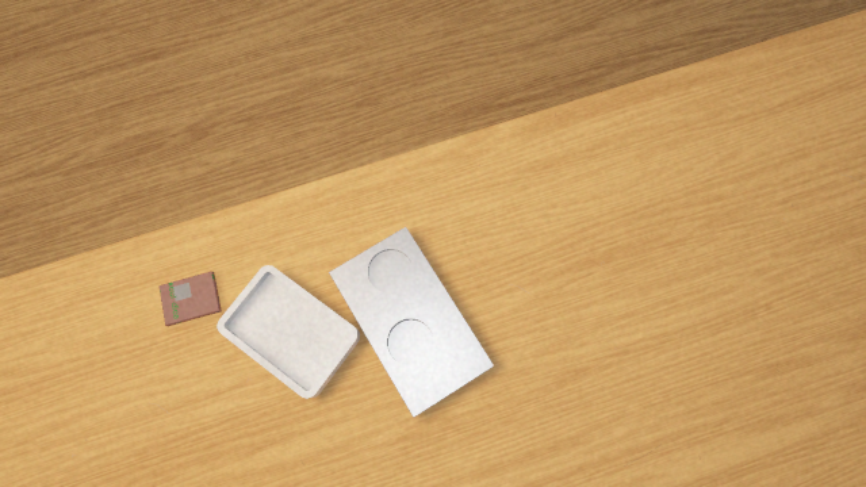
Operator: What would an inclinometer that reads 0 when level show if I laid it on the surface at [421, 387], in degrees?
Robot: 0
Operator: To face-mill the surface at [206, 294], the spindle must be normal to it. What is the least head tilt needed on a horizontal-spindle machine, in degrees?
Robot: 90
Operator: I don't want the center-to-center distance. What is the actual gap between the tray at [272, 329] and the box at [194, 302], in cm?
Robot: 1.0
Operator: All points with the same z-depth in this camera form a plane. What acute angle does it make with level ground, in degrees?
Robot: 15
